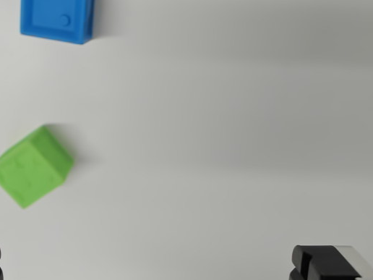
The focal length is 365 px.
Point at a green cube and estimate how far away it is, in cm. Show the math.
Pixel: (30, 166)
Endpoints: (5, 191), (61, 144)
Apparent size = sqrt((61 - 5)**2 + (191 - 144)**2) = 73 px
Actual size ~ 7.4 cm
Depth = focal length * actual size / apparent size = 365 * 7.4 / 73 = 37.0 cm
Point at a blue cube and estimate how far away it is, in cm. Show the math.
Pixel: (58, 10)
Endpoints: (20, 11), (93, 13)
Apparent size = sqrt((93 - 20)**2 + (13 - 11)**2) = 73 px
Actual size ~ 6.4 cm
Depth = focal length * actual size / apparent size = 365 * 6.4 / 73 = 32.0 cm
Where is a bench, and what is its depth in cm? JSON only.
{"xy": [227, 148], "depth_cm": 40.7}
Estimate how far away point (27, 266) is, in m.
0.461
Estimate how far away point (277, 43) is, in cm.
36.7
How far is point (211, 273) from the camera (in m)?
0.468
